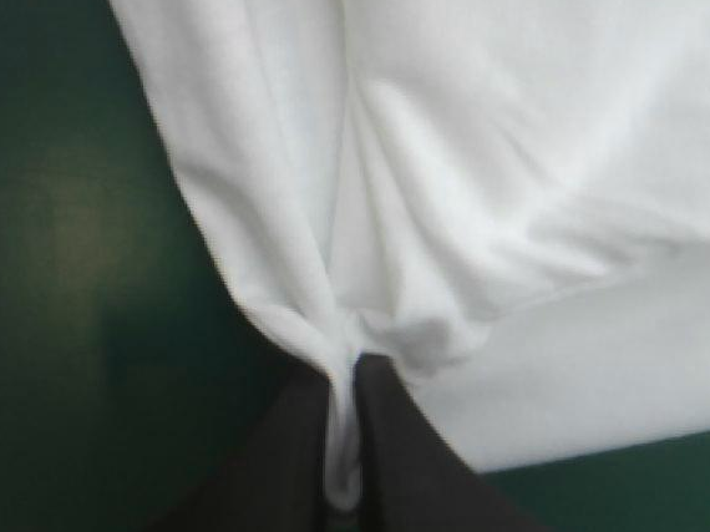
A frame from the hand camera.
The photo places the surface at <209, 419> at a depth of 12.2 cm.
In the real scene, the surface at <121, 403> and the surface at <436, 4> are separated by 9.4 cm, point to point.
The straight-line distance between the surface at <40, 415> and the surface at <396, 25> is 10.0 cm.
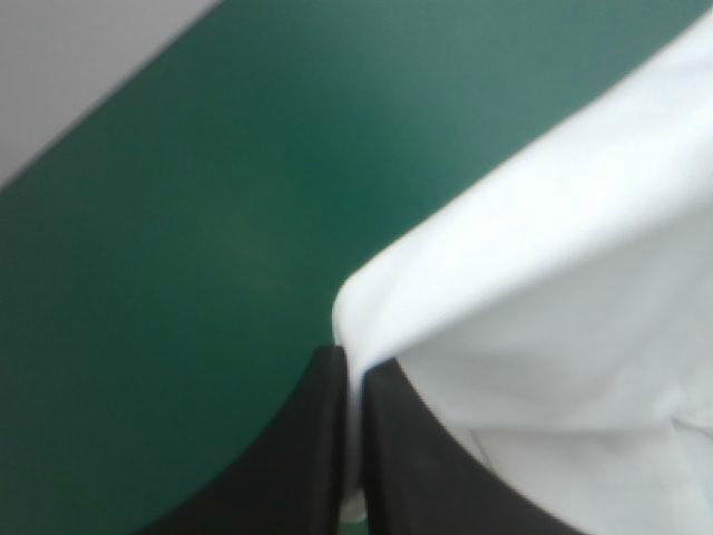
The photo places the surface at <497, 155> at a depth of 27.9 cm.
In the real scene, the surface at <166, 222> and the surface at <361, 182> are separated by 13.8 cm, point to point.
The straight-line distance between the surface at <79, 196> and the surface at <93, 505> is 20.6 cm.
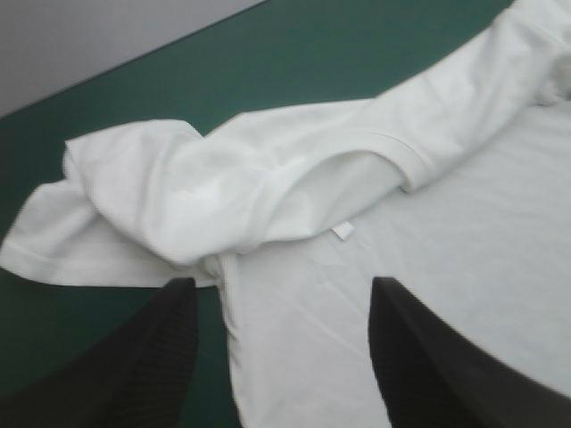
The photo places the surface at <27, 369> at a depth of 34.1 cm.
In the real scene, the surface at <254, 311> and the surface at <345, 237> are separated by 9.3 cm, point to point.
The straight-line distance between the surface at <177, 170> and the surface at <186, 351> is 26.2 cm.
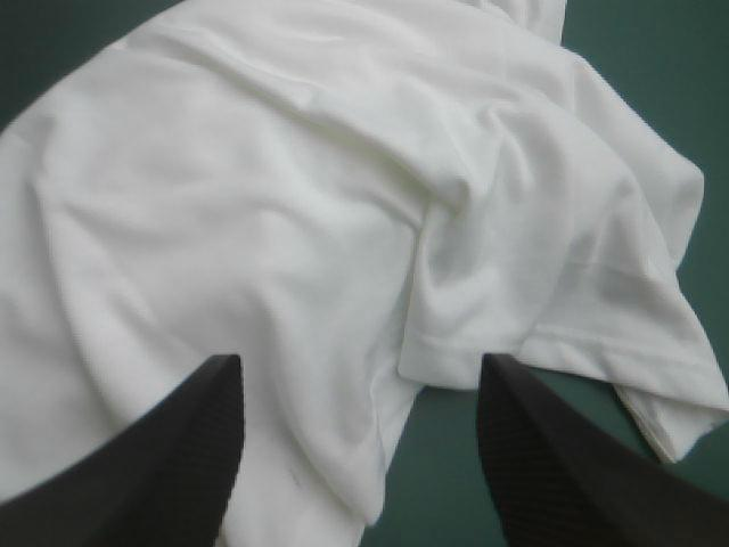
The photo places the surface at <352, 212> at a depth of 23.6 cm.
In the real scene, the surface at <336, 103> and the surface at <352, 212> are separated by 4.8 cm, point to point.
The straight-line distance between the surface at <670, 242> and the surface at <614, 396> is 8.5 cm.
